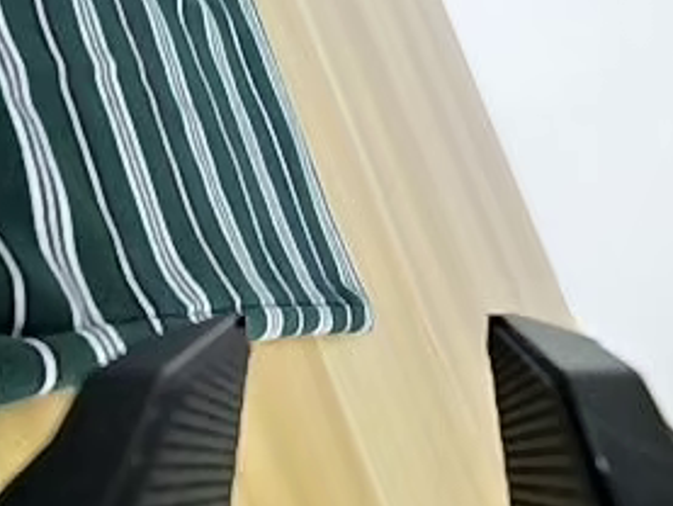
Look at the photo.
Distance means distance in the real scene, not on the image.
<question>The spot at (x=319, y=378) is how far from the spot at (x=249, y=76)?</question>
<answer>Around 143mm</answer>
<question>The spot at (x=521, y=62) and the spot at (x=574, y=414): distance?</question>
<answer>Around 638mm</answer>
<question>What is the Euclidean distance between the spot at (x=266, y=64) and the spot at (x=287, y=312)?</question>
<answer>Around 135mm</answer>
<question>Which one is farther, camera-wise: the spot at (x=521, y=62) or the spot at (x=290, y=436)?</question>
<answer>The spot at (x=521, y=62)</answer>
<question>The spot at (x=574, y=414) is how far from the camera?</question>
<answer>Around 70mm</answer>
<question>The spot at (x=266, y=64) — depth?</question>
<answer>Around 361mm</answer>
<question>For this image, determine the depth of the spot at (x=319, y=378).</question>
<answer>Around 297mm</answer>
